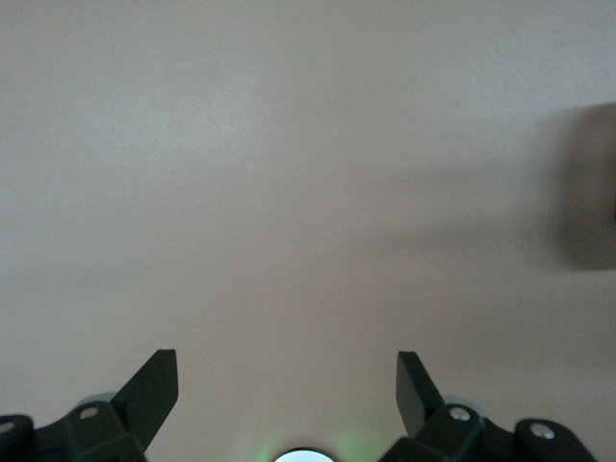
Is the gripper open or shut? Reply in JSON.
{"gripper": "open"}
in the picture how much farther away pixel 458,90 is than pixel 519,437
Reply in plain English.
The range offset of pixel 458,90 beyond pixel 519,437 is 439 mm.
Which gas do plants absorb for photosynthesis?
Carbon dioxide
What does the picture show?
Two dark gripper fingers reach in from the bottom over a plain, pale surface, with a bright round-edged shape between them and a blurry dark patch at the right.
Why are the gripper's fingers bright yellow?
They aren't yellow; the gripper's fingers are black.
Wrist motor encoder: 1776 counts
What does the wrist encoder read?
The wrist motor encoder reads 1776 counts.
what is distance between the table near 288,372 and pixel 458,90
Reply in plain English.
Taking depth into account, the table near 288,372 and pixel 458,90 are 524 mm apart.
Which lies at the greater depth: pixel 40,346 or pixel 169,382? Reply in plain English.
Out of pixel 40,346 and pixel 169,382, the one further from the camera is pixel 40,346.
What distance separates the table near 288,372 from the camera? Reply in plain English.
Measured from the camera, the table near 288,372 is 646 mm away.
